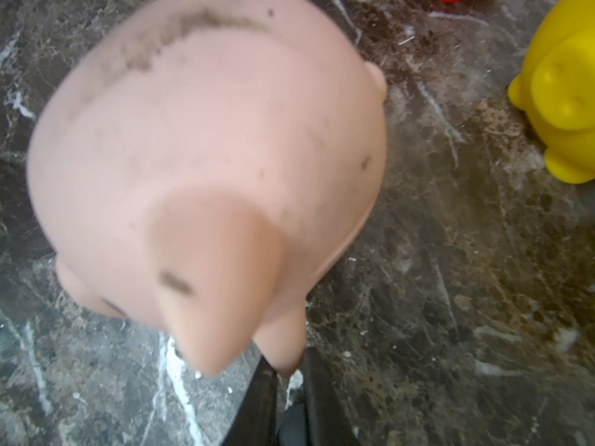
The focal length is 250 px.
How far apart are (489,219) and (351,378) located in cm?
11.7

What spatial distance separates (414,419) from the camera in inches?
5.05

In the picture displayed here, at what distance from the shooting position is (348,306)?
140 millimetres

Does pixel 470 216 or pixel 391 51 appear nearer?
pixel 470 216

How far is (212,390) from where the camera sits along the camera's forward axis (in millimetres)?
130

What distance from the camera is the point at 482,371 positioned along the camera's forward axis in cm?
13.4

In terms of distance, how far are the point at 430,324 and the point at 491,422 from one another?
0.05m

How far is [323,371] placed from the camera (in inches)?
3.28

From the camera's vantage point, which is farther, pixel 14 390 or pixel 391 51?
pixel 391 51

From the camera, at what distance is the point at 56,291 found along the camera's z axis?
14.0 cm

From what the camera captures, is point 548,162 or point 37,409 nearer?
point 37,409

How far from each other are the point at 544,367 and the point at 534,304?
0.097 ft

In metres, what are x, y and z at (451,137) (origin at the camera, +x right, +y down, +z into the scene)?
(0.098, -0.051, 0.162)

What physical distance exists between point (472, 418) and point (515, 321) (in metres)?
0.05

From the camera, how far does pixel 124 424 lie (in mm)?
126

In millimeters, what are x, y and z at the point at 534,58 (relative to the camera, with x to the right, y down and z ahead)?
(121, -79, 132)

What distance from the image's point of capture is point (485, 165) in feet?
0.52
